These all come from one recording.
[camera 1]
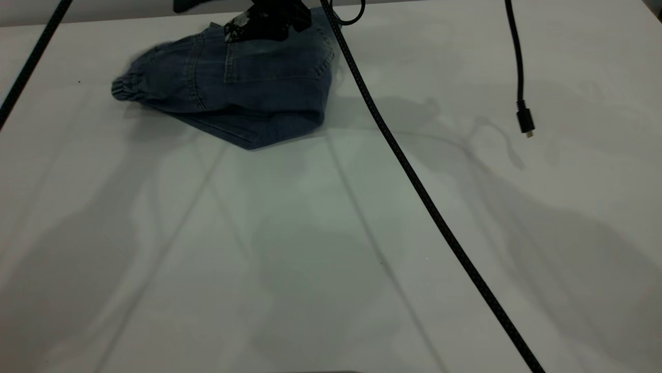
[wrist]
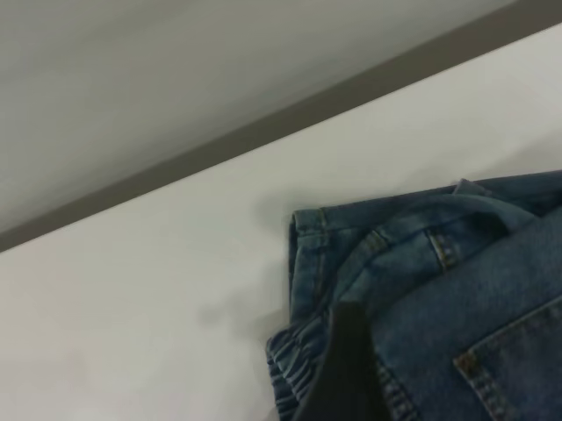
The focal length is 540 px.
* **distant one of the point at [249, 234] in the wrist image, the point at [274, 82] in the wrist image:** point at [274, 82] in the wrist image
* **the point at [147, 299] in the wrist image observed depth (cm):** 36.3
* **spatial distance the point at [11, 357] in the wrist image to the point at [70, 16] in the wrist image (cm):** 23.6
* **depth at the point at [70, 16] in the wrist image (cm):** 37.3
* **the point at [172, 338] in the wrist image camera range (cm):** 35.7
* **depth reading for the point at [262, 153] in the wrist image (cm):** 37.4
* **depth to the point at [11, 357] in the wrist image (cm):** 36.6
